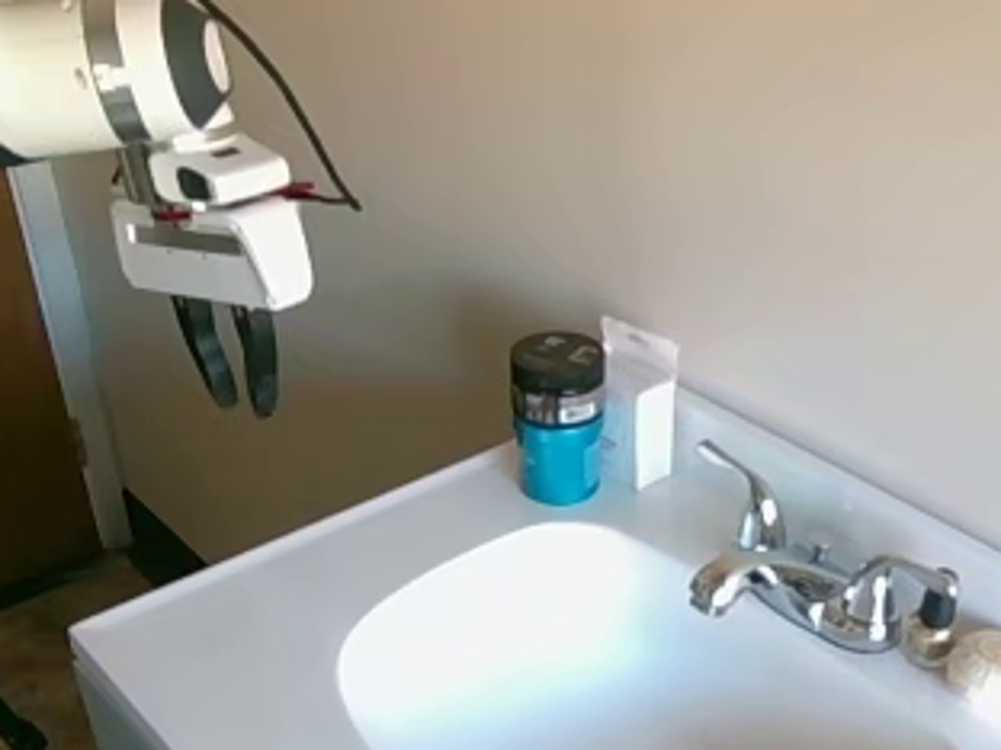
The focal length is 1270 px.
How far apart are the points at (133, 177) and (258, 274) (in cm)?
11.5
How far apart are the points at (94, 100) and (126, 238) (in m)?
0.22
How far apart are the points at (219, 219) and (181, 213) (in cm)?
5.1
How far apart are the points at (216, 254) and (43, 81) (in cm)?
17.7
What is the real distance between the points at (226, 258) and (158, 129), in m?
0.12
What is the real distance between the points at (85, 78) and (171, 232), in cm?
18.5
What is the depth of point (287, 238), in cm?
90.5
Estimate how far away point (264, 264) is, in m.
0.89
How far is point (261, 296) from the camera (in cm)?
91.3
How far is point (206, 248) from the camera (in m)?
0.93
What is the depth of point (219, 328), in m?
1.01
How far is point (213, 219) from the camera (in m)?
0.89
